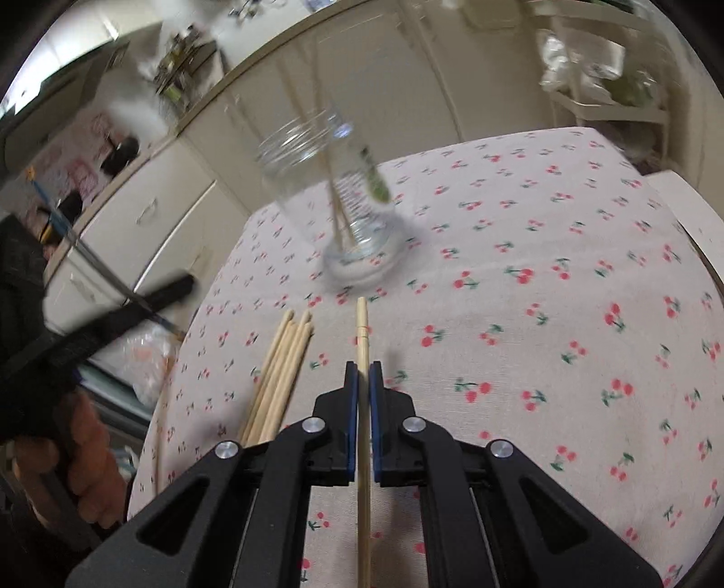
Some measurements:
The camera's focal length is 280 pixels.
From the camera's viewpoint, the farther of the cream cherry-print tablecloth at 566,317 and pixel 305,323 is pixel 305,323.
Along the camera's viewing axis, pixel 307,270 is 26 centimetres out.
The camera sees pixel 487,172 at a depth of 23 centimetres.
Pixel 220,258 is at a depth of 123 centimetres.
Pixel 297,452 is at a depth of 7 centimetres.
